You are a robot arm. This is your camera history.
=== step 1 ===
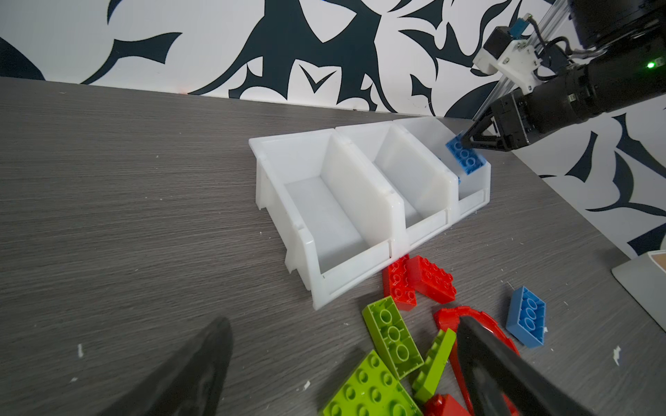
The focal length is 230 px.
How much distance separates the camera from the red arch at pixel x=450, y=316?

roughly 27.0 centimetres

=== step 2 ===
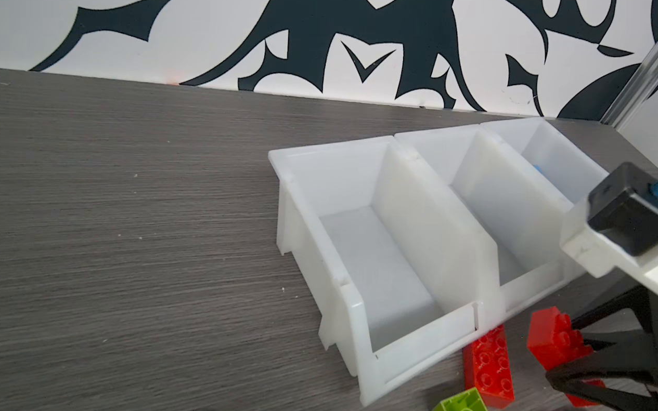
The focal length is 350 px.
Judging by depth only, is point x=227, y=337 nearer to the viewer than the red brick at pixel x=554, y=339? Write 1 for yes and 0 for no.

0

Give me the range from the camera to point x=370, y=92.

roughly 57.6 centimetres

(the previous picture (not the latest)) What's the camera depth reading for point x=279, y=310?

roughly 23.6 centimetres

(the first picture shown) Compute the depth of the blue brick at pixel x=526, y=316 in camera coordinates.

roughly 29.3 centimetres

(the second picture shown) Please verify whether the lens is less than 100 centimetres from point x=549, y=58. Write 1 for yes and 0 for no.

1

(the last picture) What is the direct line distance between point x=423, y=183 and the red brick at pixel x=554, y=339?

roughly 15.0 centimetres

